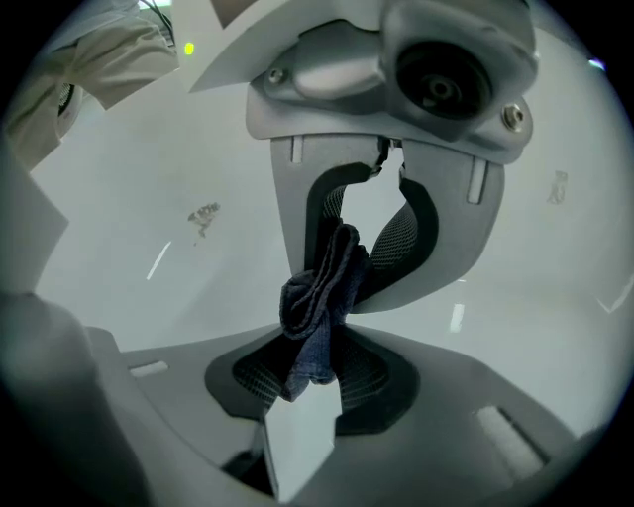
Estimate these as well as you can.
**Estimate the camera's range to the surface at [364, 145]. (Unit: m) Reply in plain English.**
Looks like 0.060 meters.

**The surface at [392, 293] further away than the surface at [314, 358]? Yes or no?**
Yes

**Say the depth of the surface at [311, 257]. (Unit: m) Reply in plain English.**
Close to 0.101 meters.

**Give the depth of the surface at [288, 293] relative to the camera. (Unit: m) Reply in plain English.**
0.079 meters from the camera.

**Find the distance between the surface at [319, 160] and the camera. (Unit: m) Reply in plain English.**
It's about 0.069 meters away.

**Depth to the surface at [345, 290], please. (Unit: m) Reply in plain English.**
The surface at [345, 290] sits about 0.088 meters away.

